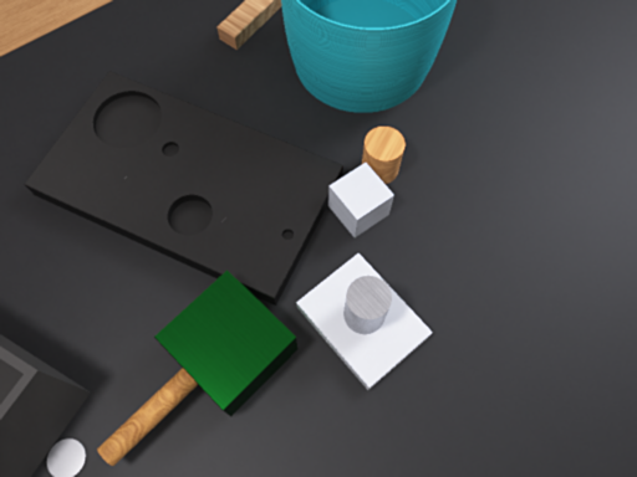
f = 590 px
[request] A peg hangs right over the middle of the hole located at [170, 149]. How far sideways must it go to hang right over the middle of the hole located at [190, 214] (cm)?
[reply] 5.8
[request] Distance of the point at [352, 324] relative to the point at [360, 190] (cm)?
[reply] 9.5
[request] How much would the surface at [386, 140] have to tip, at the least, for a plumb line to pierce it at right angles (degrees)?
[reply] 0
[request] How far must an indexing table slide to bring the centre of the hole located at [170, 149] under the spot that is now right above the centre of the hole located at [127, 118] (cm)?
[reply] 4.5
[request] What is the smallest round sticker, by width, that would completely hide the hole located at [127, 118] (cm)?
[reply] 5.3
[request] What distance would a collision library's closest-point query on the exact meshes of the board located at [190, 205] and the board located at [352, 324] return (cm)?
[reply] 1.4
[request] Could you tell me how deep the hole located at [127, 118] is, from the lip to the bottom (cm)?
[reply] 0.6
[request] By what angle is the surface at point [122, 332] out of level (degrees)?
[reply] 0
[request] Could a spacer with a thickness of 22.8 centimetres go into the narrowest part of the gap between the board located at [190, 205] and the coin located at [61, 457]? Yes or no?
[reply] No.
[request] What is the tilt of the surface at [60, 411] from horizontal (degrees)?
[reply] 90
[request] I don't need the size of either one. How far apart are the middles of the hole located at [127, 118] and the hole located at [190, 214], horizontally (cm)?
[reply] 9.9
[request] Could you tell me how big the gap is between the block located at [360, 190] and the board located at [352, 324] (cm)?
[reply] 1.6
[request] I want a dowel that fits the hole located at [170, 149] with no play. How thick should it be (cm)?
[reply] 1.3
